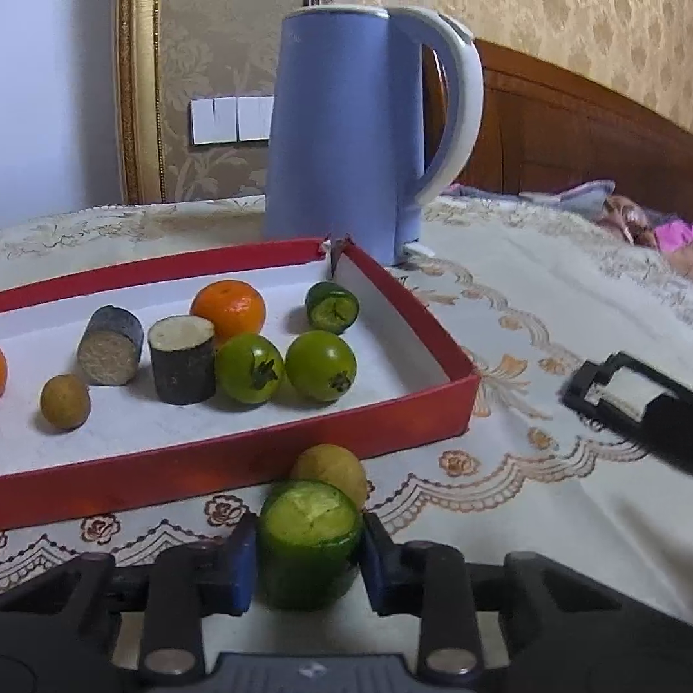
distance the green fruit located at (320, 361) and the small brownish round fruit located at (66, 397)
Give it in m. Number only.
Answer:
0.123
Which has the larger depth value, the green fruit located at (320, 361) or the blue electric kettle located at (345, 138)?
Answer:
blue electric kettle
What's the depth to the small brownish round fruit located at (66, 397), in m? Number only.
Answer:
0.207
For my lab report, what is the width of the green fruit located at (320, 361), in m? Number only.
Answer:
0.035
